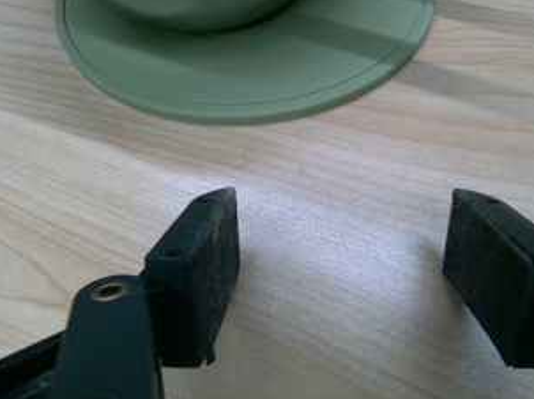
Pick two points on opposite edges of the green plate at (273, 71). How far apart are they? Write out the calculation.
True span ≈ 12.8 cm
Edges: (71, 58), (411, 58)
Apparent span = 411 - 71 = 340 px
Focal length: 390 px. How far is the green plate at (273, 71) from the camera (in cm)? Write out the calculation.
Distance = focal length * true span / apparent span = 390 * 12.8 / 340 = 14.7 cm
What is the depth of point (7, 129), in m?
0.13
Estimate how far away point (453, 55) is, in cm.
14.9
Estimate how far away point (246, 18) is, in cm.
14.1
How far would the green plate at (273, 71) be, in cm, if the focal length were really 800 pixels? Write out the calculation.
Distance = focal length * true span / apparent span = 800 * 12.8 / 340 = 30.1 cm
